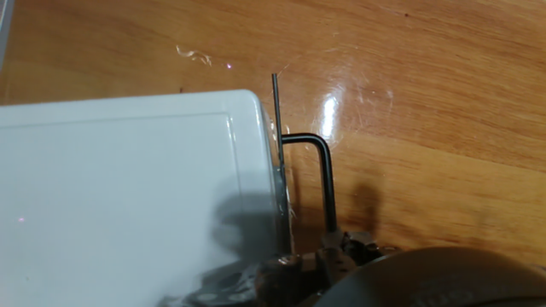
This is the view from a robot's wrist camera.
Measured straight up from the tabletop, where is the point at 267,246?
20.1 cm
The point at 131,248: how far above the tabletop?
20.2 cm
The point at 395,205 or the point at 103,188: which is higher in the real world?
the point at 103,188
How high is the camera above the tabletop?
38.6 cm
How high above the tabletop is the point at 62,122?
20.2 cm
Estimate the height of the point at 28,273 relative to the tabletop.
20.3 cm
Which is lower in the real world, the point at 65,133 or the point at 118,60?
the point at 118,60
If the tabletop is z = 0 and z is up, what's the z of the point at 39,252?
20.2 cm
